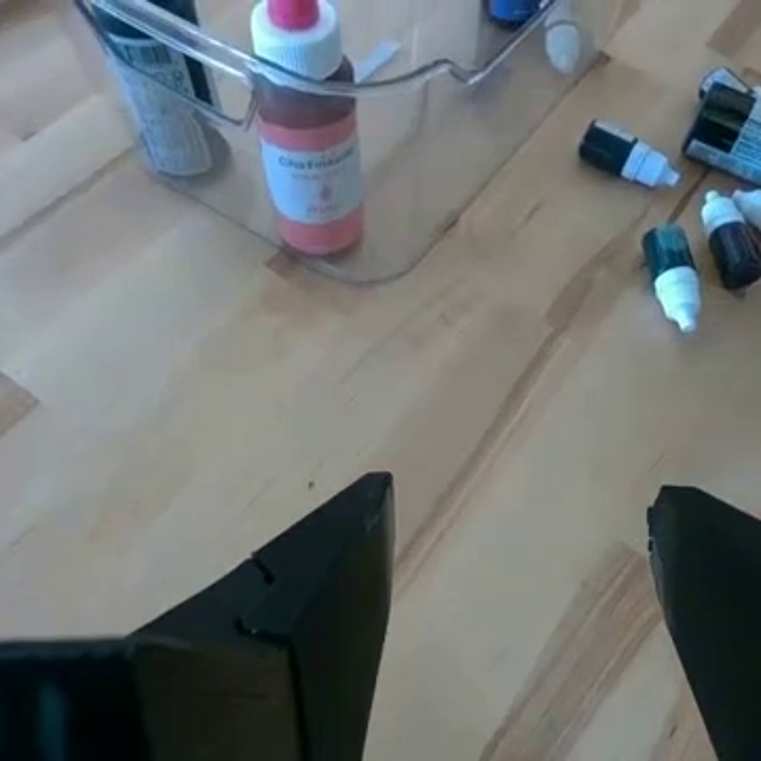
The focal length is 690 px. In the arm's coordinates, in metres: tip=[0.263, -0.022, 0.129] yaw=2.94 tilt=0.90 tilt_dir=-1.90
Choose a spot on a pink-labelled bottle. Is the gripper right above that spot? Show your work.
Pink-labelled bottle: pixel (307, 123)
Going straight down, the gripper lands at: (433, 652)
Offset right in the image ≈ -0.055 m
Offset up in the image ≈ 0.150 m
Image right, in the arm's axes = (cos(yaw), sin(yaw)) = (cos(2.94), sin(2.94)) = (-0.980, 0.200)
Image up, in the arm's axes = (-sin(yaw), cos(yaw)) = (-0.200, -0.980)
Move = offset right × image right + offset up × image up = -0.055 × (-0.980, 0.200) + 0.150 × (-0.200, -0.980) = (0.024, -0.158) m
Goal = tip + move = (0.263, -0.022) + (0.024, -0.158) = (0.287, -0.180) m
Distance to move = √(0.024² + (-0.158)²) = 0.160 m
Lined up (within 0.02 m)? 0.160 ≥ 0.02, so no
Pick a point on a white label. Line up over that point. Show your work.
White label: pixel (313, 176)
Going straight down, the gripper lands at: (433, 652)
Offset right in the image ≈ -0.054 m
Offset up in the image ≈ 0.152 m
Image right, in the arm's axes = (cos(yaw), sin(yaw)) = (cos(2.94), sin(2.94)) = (-0.980, 0.200)
Image up, in the arm's axes = (-sin(yaw), cos(yaw)) = (-0.200, -0.980)
Move = offset right × image right + offset up × image up = -0.054 × (-0.980, 0.200) + 0.152 × (-0.200, -0.980) = (0.023, -0.160) m
Goal = tip + move = (0.263, -0.022) + (0.023, -0.160) = (0.286, -0.182) m
Distance to move = √(0.023² + (-0.160)²) = 0.162 m
Lined up to begin with (within 0.02 m)? 0.162 ≥ 0.02, so no
